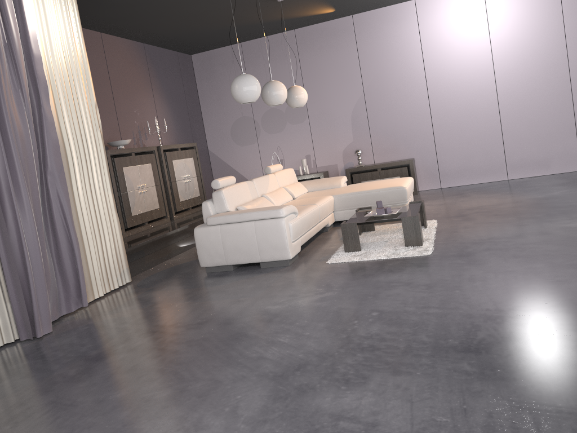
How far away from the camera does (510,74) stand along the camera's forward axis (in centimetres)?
752

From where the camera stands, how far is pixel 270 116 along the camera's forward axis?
8.79 metres

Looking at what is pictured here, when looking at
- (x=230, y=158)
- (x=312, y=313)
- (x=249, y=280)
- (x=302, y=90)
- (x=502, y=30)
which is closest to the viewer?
(x=312, y=313)

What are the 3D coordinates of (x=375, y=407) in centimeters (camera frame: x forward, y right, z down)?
(194, 34, 84)

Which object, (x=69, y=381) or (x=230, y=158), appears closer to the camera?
(x=69, y=381)

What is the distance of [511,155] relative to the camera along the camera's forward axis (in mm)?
7666

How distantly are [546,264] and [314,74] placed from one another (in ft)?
19.1

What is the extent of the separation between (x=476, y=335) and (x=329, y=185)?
174 inches

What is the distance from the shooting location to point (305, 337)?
2.76 metres

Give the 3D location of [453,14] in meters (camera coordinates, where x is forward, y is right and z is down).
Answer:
(7.65, 2.54, -2.72)

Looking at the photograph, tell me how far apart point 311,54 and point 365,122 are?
1453 millimetres

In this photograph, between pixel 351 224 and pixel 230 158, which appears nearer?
pixel 351 224

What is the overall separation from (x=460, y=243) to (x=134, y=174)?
4.09 metres

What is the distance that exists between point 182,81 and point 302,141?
2340 millimetres

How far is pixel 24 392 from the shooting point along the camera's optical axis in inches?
104

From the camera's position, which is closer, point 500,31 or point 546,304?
point 546,304

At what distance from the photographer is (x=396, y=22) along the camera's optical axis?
26.0ft

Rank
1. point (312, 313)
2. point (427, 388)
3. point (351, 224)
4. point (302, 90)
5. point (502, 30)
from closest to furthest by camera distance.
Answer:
point (427, 388) < point (312, 313) < point (351, 224) < point (302, 90) < point (502, 30)

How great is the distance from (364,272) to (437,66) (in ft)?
16.5

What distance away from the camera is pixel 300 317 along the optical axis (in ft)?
10.2

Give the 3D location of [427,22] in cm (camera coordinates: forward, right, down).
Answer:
(779, 217, -263)

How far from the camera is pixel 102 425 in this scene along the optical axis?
7.08 ft

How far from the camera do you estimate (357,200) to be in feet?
19.8
